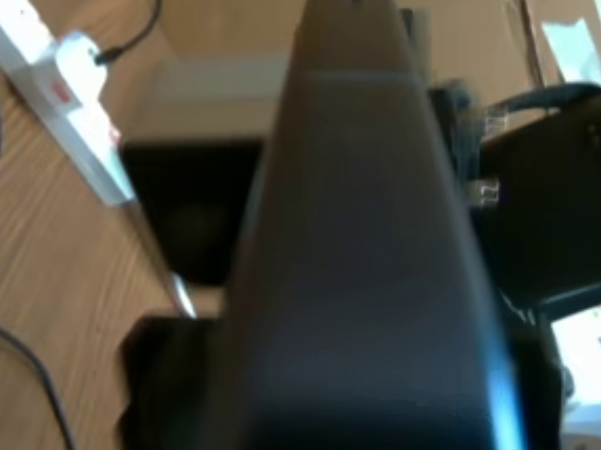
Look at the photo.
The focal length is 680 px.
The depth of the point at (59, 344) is 495 millimeters.
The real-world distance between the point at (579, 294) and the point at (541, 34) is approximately 766 millimeters.
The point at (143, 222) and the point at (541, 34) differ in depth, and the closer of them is the point at (143, 222).
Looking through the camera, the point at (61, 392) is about 479 millimeters away.
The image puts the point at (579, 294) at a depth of 203 millimeters.
